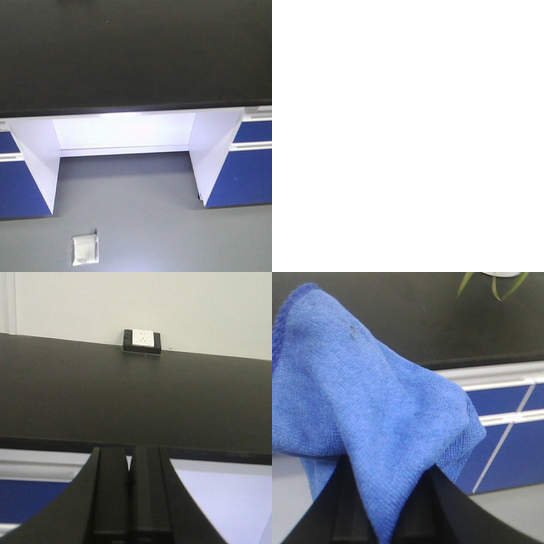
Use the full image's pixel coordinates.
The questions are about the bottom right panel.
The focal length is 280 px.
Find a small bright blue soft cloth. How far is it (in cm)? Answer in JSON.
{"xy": [366, 408], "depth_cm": 10.2}
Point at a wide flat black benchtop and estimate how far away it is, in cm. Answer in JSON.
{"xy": [390, 323], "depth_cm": 65.6}
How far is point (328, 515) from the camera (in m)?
0.076
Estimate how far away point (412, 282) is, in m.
0.814
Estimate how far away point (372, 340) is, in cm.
12.2
